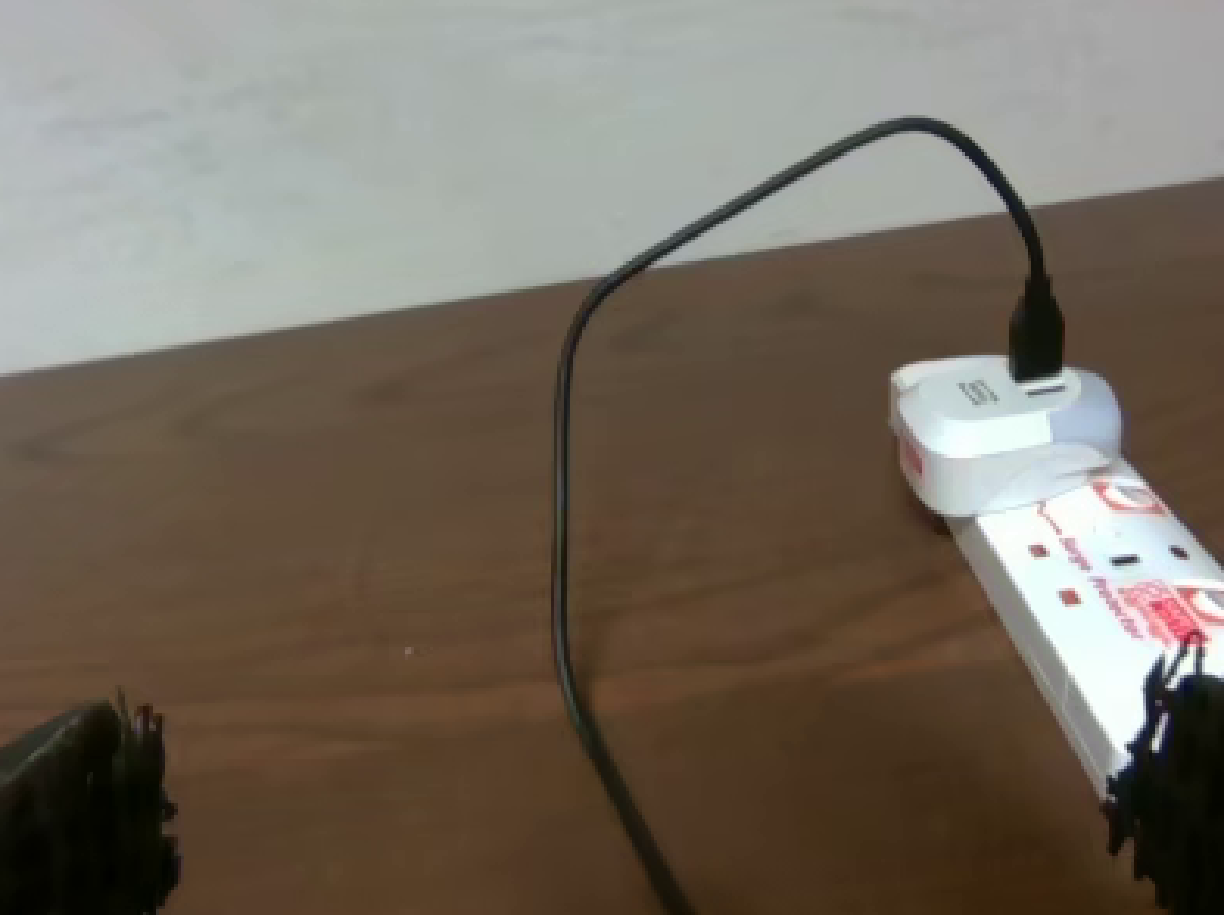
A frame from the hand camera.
> need width of the white adapter @ [1001, 440]
Answer in cm. Return JSON.
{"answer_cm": 7.6}
> Estimate depth: the white adapter @ [1001, 440]. Answer in cm. Return JSON.
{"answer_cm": 34.1}
